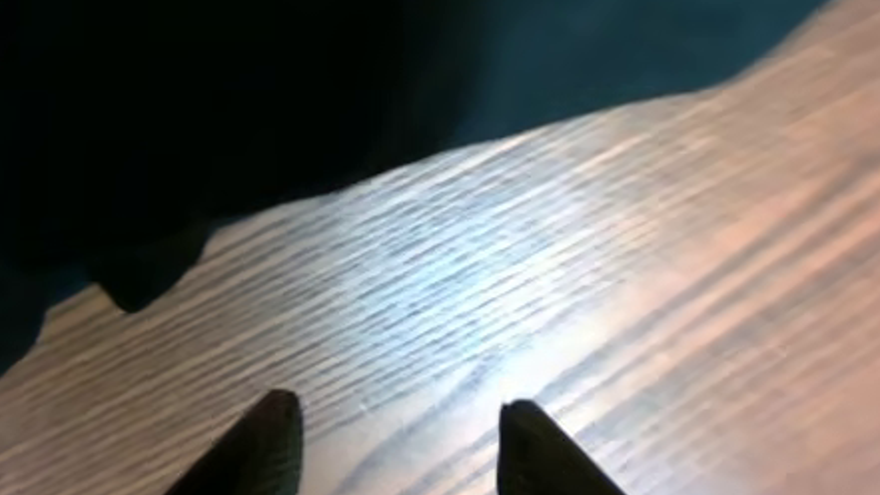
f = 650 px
> is the black cloth near (120, 34) left of the jaws
1) No
2) Yes
2
> Along the gripper frame's vertical axis, how far is the black cloth near (120, 34) from where the gripper points?
1) up 5 cm
2) down 5 cm
1
> Ignoring left-right and up-down, how far ahead of the fingers along the gripper's pointing direction is the black cloth near (120, 34)?
1) 4 cm
2) 10 cm
3) 21 cm
1
